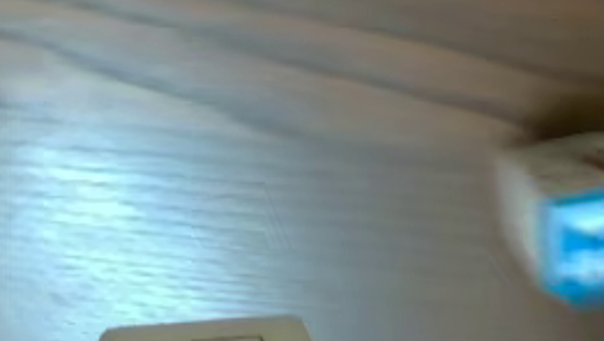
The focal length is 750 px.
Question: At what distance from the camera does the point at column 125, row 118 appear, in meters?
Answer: About 0.208m.

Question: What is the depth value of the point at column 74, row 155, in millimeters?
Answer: Somewhere near 212mm.

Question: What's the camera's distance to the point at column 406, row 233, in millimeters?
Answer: The depth is 232mm.

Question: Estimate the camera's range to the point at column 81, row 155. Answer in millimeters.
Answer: Roughly 212mm.

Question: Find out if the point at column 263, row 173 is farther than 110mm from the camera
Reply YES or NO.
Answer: YES

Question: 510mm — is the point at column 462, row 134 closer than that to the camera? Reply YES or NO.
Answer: YES

